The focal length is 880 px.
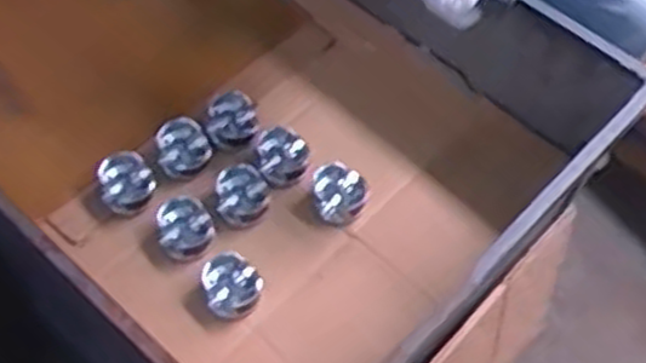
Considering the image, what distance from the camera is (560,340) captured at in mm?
1683

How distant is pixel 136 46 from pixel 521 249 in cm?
68.2

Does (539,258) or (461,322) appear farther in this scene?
(539,258)

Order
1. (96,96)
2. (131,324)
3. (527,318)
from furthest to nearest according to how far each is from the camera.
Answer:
(527,318)
(96,96)
(131,324)

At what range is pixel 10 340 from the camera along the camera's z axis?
1.400 meters

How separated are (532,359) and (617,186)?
395 millimetres

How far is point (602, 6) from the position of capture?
152.4 centimetres

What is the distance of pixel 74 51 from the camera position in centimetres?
131.7

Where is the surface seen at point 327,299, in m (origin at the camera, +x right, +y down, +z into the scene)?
(0.007, 0.168, 1.253)

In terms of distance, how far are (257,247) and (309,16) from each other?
19.97 inches

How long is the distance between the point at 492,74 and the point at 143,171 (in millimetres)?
571

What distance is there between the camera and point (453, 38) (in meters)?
1.414

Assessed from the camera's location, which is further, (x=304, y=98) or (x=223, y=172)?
(x=304, y=98)

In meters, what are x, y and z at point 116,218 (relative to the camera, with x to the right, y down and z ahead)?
(-0.300, 0.054, 1.271)

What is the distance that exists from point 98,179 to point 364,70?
1.840ft

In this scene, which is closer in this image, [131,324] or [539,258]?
[131,324]

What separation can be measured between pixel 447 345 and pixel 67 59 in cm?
70.8

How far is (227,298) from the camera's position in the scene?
121.1cm

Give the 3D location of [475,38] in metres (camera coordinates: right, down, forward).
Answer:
(0.244, -0.229, 1.418)

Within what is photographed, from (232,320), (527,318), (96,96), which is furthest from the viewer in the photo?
(527,318)

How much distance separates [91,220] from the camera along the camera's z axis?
126.7 centimetres

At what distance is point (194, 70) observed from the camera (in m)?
1.466

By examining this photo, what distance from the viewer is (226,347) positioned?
3.977 feet
